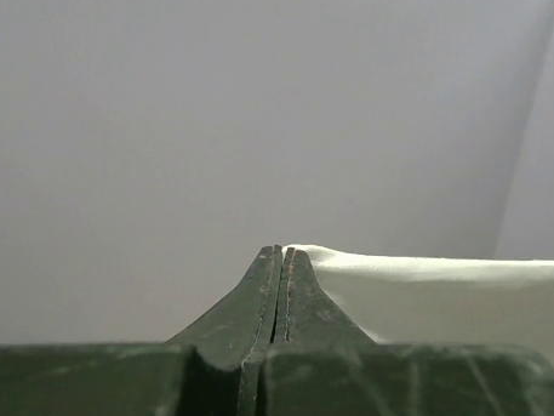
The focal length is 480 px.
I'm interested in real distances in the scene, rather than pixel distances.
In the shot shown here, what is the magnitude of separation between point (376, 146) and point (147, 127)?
1.251 feet

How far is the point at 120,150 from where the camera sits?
2.137 ft

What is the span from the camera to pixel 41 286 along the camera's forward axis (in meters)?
0.68

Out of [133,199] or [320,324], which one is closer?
[320,324]

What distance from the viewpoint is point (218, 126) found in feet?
2.27

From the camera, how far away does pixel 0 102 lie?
22.68 inches

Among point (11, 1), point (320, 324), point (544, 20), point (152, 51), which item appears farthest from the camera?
point (544, 20)

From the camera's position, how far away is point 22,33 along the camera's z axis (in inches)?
21.95

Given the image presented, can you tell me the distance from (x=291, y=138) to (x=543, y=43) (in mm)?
546

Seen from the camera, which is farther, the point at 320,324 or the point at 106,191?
the point at 106,191

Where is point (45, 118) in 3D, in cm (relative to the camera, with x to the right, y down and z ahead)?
(-28.7, -11.1, 60.1)

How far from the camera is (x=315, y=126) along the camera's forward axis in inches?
29.55

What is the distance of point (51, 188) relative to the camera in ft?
2.09

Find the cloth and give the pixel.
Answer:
(495,295)

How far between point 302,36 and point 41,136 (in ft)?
1.23

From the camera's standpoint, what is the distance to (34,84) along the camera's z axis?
583 millimetres

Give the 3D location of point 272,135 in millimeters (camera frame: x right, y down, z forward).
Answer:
(-7, -111, 728)

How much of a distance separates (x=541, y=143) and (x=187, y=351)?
3.435 feet
